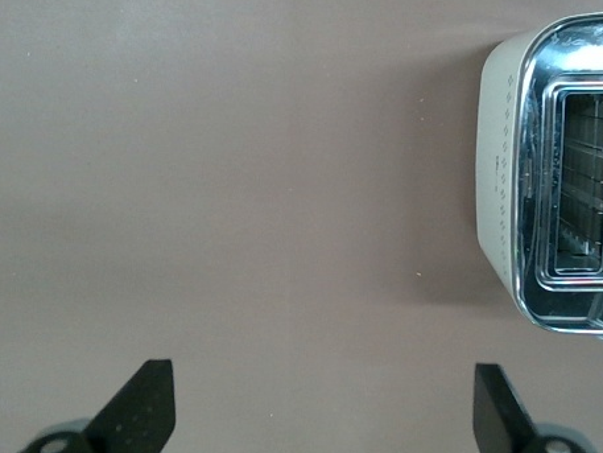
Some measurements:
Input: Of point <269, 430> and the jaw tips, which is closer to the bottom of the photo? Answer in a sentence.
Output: Point <269, 430> is nearer the bottom of the photo than the jaw tips.
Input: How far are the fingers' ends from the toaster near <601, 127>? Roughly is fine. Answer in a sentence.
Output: Distance from the claw tips to the toaster near <601, 127> is estimated at 32cm.
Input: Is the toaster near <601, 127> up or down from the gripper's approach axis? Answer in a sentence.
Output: To aim directly at the toaster near <601, 127>, the end effector must shift, in its own frame, up.
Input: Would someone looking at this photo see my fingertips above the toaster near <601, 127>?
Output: No.
